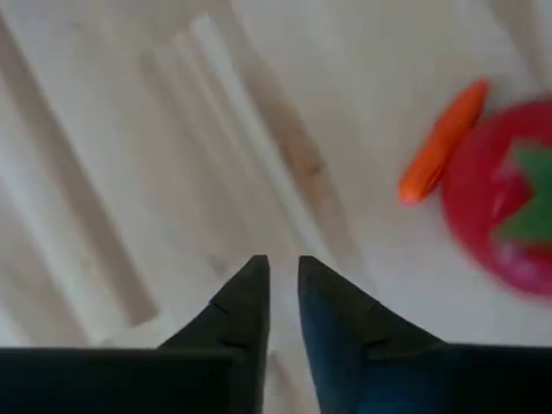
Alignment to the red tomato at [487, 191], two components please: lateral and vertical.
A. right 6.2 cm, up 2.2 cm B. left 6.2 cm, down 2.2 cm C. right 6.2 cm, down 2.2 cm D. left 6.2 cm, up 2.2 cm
A
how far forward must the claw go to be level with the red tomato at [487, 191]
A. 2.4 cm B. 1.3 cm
B
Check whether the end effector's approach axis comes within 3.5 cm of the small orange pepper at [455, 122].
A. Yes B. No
B
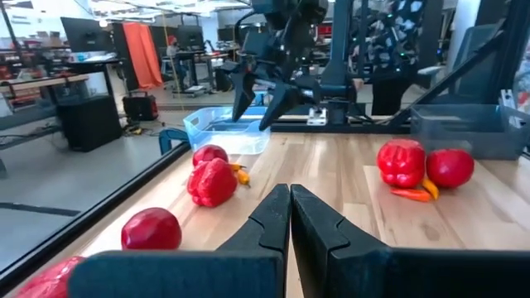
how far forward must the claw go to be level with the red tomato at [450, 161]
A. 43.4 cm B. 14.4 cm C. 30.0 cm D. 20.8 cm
C
